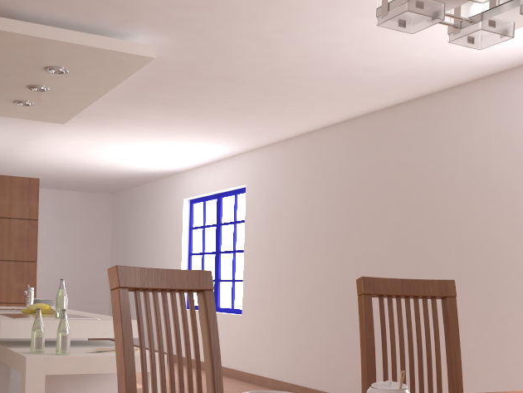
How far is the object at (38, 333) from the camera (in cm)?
380.9
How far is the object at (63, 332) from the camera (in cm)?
377.1
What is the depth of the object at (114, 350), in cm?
407.2
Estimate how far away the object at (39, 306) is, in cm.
492.2
